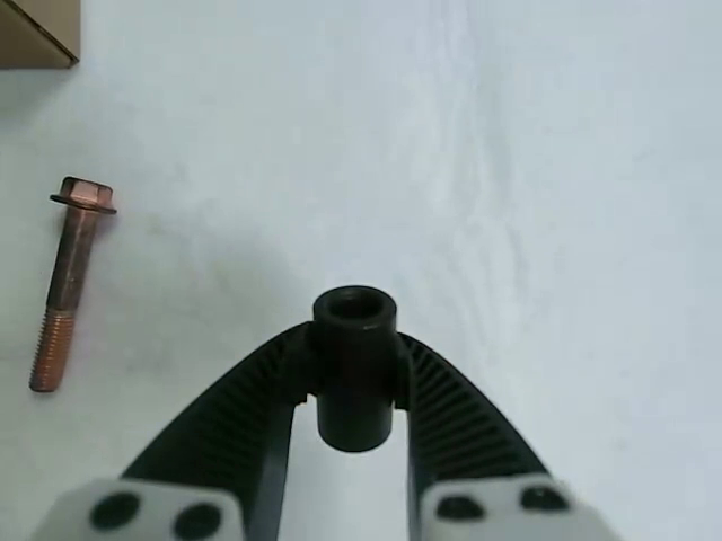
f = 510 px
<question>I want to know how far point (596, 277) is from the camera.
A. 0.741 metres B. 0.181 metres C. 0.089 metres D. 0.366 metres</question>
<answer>B</answer>
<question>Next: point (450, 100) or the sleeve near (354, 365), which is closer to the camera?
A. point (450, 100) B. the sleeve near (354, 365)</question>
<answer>B</answer>
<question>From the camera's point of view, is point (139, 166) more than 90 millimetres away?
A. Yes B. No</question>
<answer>A</answer>
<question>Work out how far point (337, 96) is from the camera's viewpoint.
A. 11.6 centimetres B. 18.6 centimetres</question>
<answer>B</answer>
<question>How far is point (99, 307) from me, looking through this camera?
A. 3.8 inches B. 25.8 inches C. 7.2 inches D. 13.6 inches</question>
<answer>C</answer>
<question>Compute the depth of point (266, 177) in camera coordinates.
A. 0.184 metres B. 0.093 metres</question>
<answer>A</answer>
